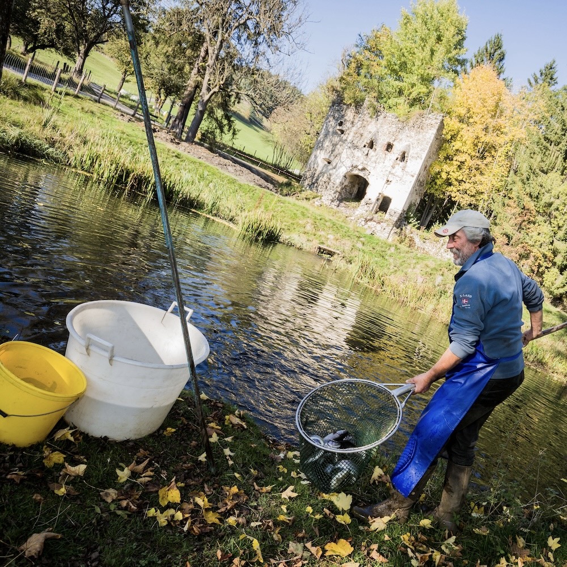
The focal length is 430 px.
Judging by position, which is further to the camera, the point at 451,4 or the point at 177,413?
the point at 451,4

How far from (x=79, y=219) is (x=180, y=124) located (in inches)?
1104

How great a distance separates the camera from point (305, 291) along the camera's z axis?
47.1 ft

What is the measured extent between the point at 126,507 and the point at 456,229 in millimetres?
3165

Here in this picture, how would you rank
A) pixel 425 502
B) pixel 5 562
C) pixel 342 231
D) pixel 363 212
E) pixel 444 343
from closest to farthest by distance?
pixel 5 562 → pixel 425 502 → pixel 444 343 → pixel 342 231 → pixel 363 212

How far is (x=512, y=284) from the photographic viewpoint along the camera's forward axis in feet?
10.8

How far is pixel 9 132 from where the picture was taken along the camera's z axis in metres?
15.1

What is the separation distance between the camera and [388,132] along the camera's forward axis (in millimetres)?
38312

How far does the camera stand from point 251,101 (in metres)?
34.6

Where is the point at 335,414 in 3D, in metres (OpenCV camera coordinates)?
(0.50, 1.26, 4.11)

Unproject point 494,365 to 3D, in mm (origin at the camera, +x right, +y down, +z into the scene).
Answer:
(1626, 635, 3291)

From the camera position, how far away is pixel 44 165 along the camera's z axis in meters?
15.9

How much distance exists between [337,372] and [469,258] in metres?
4.75

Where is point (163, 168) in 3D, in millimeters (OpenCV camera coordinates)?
(-5883, -5660, 20969)

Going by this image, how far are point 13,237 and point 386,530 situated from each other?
7.98m

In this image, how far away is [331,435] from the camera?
3904 millimetres

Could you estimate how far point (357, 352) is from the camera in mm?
9719

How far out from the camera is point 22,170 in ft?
45.1

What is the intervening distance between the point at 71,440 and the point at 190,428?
108 centimetres

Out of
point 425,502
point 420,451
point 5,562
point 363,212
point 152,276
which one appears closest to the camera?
point 5,562

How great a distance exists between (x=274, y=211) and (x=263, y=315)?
70.0ft

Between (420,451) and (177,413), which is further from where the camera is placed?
(177,413)

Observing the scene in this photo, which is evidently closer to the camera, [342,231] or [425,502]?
[425,502]
